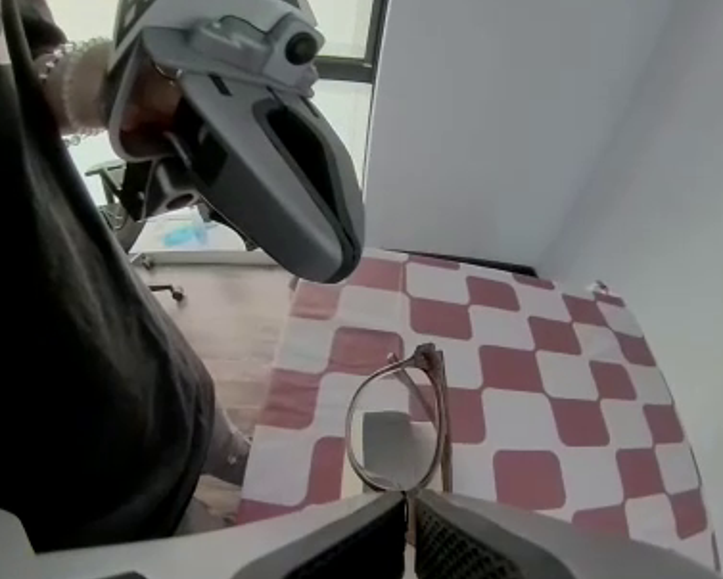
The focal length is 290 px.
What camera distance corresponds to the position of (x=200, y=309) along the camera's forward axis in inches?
53.88

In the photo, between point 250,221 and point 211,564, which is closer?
point 211,564

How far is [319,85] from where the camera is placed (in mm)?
1274

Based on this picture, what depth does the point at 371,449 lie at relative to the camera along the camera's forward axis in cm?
23.4

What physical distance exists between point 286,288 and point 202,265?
1.747 ft

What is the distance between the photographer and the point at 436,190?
4.269 feet

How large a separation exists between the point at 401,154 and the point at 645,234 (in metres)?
1.042

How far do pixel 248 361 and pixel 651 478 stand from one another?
1311mm

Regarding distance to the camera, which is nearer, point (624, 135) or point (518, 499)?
point (518, 499)

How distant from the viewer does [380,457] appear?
0.230 m

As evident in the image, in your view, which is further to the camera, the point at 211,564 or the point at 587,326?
the point at 587,326

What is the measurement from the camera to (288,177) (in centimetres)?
11.7

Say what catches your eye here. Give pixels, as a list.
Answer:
- glasses [392,432]

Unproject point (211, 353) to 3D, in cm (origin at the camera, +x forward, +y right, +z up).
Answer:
(120.8, -66.1, -26.0)

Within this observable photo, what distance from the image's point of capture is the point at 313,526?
69 mm

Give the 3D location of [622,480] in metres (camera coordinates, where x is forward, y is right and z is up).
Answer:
(0.210, 0.306, -0.217)

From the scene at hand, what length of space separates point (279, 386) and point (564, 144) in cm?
147.5

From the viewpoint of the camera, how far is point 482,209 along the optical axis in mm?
1354
